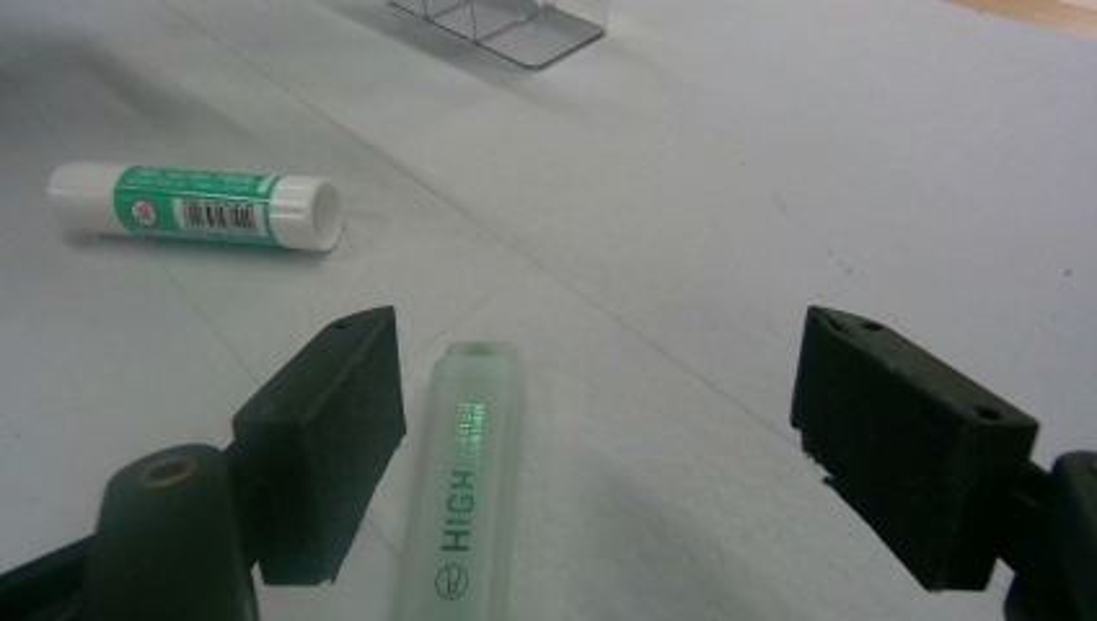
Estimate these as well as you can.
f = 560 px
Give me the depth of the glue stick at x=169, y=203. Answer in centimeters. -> 18.6 centimeters.
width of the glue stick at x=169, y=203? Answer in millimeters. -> 23 millimeters wide.
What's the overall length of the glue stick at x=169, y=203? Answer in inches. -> 3.8 inches.
